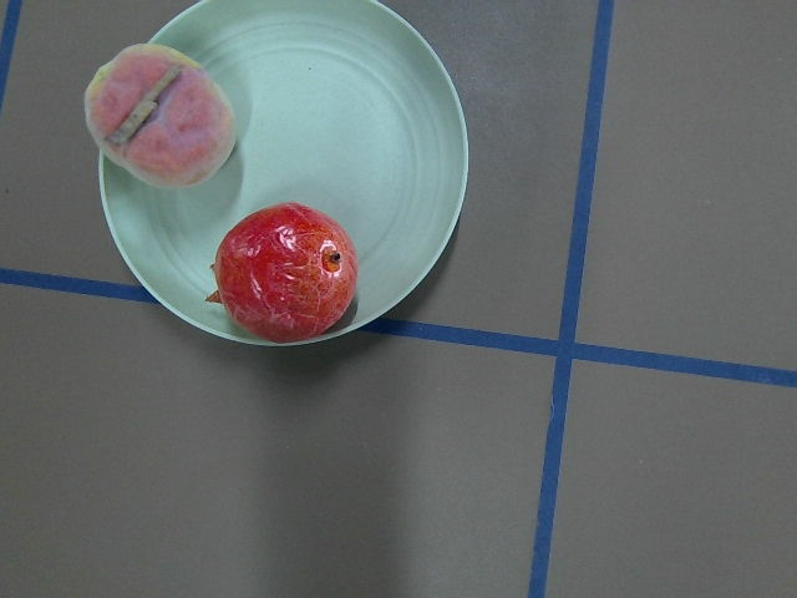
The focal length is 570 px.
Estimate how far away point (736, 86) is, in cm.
37.6
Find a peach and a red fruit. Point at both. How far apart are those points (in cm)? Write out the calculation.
Peach: at (158, 117), depth ≈ 31.6 cm
Red fruit: at (287, 262), depth ≈ 30.5 cm
Gap across the image ≈ 10.8 cm
Depth gap = 31.6 − 30.5 = 1.1 cm
Distance = √(gap across the image² + depth gap²) = √(10.8² + 1.1²) = 10.9 cm
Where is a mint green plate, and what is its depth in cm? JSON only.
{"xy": [344, 100], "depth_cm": 38.2}
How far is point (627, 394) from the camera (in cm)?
36.7
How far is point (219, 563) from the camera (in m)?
0.372
